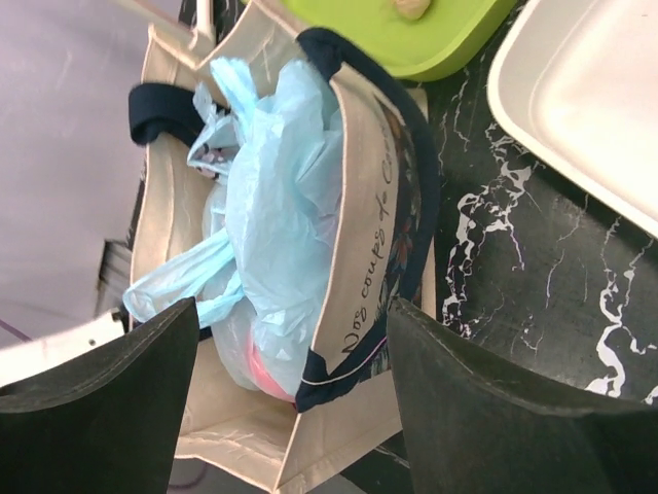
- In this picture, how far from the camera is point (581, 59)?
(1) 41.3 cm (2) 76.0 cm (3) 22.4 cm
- (1)
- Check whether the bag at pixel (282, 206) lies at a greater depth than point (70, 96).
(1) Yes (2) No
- (2)
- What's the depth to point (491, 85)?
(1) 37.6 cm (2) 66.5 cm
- (1)
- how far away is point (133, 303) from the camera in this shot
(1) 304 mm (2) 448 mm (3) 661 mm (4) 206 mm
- (1)
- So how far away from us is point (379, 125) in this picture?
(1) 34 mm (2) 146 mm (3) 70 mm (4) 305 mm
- (4)
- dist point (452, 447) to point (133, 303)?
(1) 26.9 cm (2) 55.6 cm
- (1)
